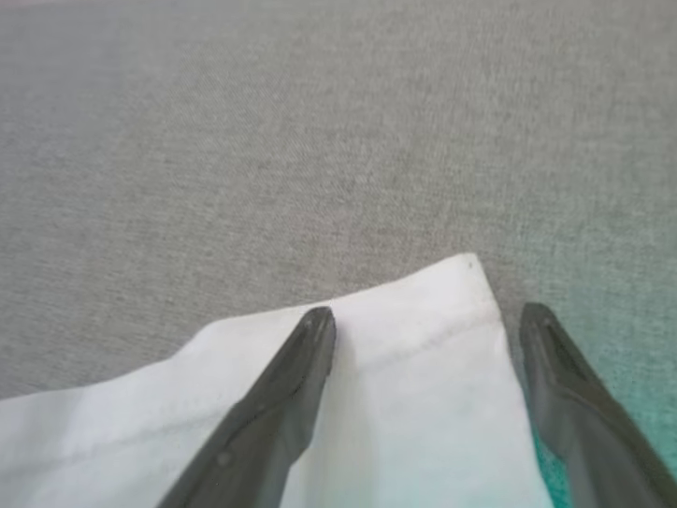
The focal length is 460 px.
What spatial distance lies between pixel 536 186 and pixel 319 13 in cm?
10.9

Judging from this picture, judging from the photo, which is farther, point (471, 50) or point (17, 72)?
point (17, 72)

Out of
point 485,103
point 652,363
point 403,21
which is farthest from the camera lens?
point 403,21

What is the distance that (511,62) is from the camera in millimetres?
131

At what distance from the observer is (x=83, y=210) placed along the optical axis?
158mm

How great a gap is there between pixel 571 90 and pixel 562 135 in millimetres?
16

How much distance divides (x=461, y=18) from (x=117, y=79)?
0.423ft

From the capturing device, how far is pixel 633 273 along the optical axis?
90 mm

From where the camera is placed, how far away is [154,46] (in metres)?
0.195

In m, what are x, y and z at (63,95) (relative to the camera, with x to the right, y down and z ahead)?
(-0.104, -0.060, 0.197)

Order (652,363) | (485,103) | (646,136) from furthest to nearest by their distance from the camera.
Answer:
1. (485,103)
2. (646,136)
3. (652,363)

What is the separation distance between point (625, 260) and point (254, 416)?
82 mm

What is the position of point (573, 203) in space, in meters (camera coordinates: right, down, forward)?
(0.056, -0.012, 0.103)

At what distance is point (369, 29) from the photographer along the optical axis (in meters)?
0.158

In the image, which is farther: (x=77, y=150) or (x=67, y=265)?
(x=77, y=150)

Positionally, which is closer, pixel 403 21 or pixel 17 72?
pixel 403 21

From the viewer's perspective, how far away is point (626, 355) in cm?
8.3

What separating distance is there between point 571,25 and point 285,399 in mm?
132

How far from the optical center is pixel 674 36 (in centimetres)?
11.7

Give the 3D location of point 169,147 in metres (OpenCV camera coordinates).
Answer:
(-0.053, -0.034, 0.160)

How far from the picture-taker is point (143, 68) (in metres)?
0.189

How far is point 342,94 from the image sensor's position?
14.7 cm
